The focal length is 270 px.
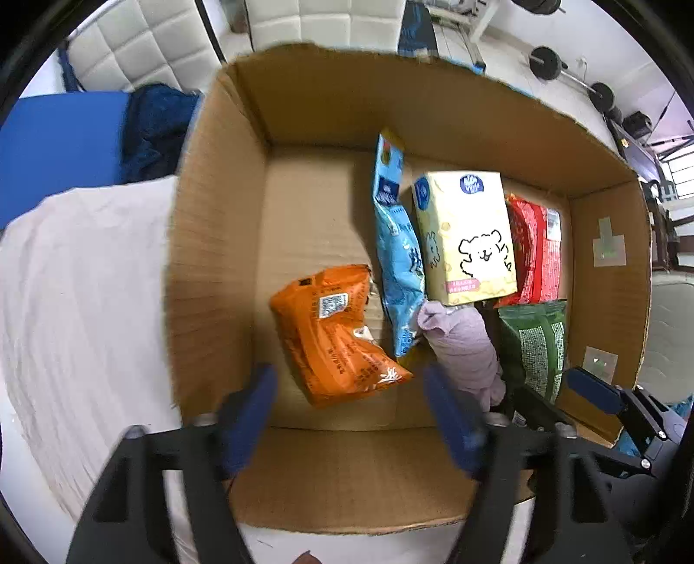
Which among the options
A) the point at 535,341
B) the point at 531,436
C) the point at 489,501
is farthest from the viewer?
the point at 535,341

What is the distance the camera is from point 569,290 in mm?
213

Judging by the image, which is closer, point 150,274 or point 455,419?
point 455,419

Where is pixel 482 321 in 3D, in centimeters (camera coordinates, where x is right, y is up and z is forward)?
(9.5, -1.9, 16.5)

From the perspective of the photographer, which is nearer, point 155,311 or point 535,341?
point 535,341

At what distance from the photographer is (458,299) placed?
0.536ft

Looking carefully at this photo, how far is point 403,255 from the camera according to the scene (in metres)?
0.17

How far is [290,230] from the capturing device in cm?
19.4

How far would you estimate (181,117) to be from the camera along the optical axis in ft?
1.52

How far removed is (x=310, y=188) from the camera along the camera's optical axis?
194 mm

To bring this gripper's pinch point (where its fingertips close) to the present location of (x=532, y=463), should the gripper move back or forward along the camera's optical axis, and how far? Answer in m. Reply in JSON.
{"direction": "back", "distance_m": 0.070}

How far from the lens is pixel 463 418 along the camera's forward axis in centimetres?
7.7

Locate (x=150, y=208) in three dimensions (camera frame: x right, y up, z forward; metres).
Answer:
(-0.210, 0.094, 0.218)

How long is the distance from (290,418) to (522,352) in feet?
0.61

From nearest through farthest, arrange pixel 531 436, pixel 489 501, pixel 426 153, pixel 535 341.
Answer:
pixel 489 501 → pixel 531 436 → pixel 535 341 → pixel 426 153

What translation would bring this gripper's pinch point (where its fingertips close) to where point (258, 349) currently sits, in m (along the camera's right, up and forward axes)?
(-0.068, -0.008, 0.065)

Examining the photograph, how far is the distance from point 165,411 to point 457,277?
1.027 feet

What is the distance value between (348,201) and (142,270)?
0.726 ft

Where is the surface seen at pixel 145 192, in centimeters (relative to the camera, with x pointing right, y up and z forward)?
(-22.2, 11.3, 21.6)

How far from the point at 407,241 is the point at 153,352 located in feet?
0.87

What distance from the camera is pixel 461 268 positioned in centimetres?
16.3

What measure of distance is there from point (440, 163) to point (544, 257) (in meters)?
0.12

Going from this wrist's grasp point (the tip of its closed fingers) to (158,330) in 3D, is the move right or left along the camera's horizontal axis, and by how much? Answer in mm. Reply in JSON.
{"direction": "left", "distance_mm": 192}

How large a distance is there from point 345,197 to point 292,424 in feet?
0.62

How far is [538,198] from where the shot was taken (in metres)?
0.21

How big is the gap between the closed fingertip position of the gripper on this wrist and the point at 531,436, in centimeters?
9.3
